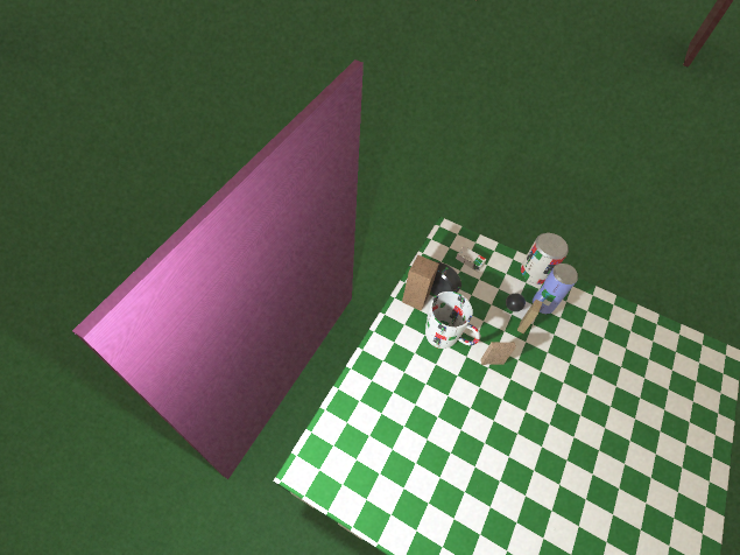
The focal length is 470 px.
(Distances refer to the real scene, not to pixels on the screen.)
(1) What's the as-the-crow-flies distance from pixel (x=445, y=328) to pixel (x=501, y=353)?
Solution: around 134 millimeters
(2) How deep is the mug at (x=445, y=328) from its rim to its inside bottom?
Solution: around 107 millimeters
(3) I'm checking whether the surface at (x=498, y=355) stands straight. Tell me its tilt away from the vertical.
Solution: around 0 degrees
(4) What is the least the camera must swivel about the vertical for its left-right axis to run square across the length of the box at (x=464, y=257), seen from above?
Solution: around 57 degrees
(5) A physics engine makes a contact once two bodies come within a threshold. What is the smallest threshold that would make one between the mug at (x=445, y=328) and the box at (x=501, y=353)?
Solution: around 22 millimeters
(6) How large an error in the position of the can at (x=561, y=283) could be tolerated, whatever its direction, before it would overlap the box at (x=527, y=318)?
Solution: around 39 millimeters
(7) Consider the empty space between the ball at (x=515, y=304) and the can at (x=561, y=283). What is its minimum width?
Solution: around 26 millimeters
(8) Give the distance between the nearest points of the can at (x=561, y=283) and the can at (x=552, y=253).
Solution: around 27 millimeters
